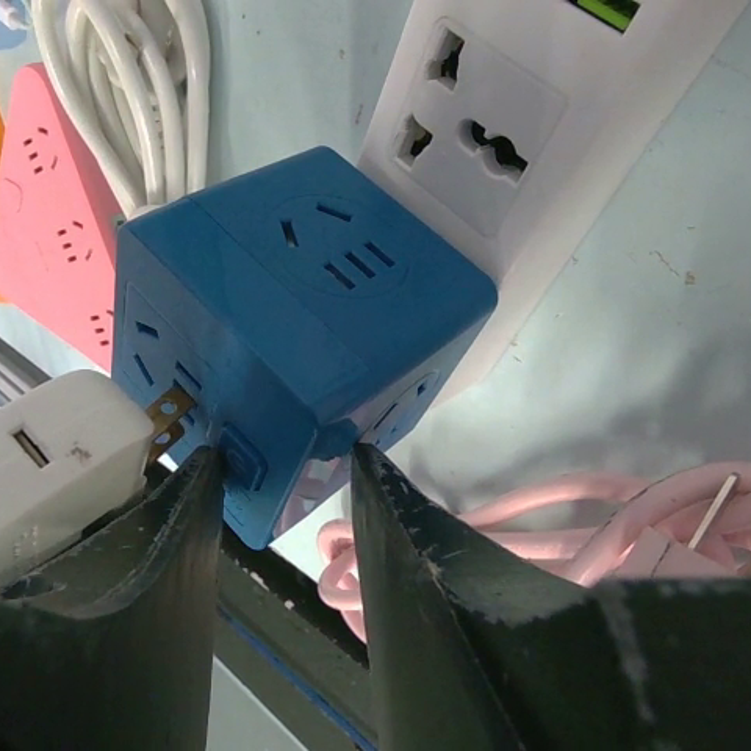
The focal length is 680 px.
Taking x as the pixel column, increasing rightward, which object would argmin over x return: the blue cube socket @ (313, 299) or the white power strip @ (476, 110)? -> the blue cube socket
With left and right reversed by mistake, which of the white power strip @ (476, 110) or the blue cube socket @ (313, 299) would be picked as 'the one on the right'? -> the blue cube socket
